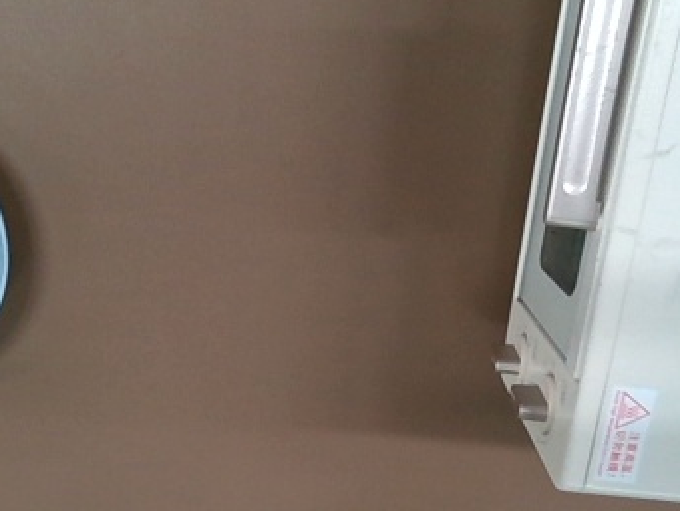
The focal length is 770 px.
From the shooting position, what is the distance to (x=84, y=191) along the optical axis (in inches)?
22.62

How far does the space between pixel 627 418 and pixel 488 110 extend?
0.26 metres

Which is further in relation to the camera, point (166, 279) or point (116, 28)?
point (166, 279)

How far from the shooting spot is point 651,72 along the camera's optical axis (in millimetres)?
361

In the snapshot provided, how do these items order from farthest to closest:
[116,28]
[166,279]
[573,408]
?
[166,279]
[116,28]
[573,408]

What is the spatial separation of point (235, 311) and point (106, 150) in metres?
0.15

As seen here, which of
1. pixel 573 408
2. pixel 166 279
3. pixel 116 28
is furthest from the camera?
pixel 166 279

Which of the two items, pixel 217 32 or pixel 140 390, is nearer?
pixel 217 32

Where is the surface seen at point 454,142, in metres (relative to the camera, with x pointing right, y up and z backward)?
(0.083, 0.083, -0.571)

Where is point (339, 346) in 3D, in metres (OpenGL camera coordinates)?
(-0.001, -0.073, -0.606)

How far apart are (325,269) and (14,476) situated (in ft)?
1.04

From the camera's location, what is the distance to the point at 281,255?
58.8 cm

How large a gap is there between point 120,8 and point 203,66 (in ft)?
0.23

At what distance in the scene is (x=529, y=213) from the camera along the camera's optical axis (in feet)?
1.81

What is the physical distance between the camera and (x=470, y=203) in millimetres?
582

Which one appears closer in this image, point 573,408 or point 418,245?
point 573,408

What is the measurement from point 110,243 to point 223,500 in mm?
236

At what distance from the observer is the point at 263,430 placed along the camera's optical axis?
2.041ft

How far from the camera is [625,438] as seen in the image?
40.0 cm

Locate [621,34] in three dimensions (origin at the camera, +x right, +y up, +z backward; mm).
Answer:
(132, 104, -370)

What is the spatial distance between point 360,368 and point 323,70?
23.1cm

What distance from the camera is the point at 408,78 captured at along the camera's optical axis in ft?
1.84

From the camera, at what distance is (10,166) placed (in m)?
0.57
